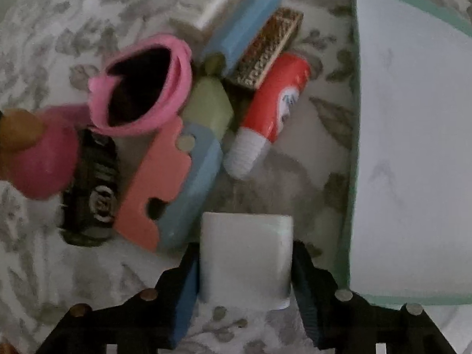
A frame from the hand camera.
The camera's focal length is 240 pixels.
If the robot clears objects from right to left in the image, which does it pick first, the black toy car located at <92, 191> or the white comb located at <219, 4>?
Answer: The white comb
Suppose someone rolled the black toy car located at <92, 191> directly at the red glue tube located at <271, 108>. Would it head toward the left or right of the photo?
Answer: Right
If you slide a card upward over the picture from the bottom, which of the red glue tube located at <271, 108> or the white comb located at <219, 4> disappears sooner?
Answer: The red glue tube
